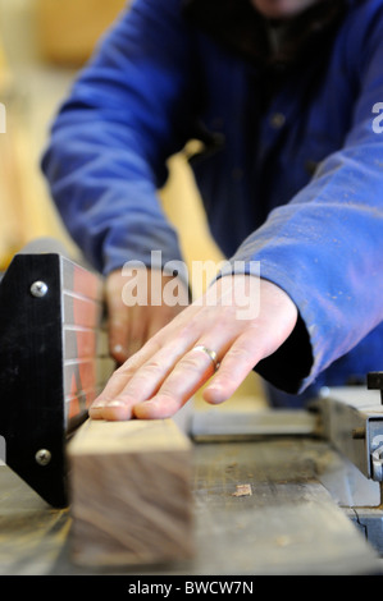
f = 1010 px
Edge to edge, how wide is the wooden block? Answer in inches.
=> Around 3.1 inches
